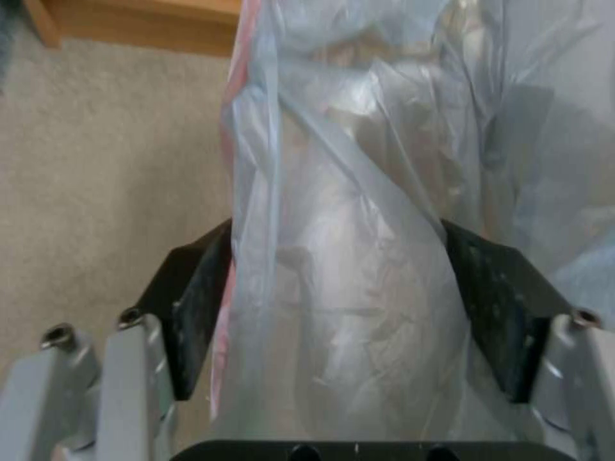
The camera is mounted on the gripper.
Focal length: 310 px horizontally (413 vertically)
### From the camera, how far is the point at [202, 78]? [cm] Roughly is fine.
40 centimetres.

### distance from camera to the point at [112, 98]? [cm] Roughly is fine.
36 centimetres.

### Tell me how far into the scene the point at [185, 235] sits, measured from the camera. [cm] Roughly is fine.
34 centimetres.

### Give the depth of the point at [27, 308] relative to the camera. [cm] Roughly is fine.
28 centimetres.

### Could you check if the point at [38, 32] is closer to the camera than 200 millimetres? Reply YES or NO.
NO.

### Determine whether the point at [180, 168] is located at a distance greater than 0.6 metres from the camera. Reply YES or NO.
NO.

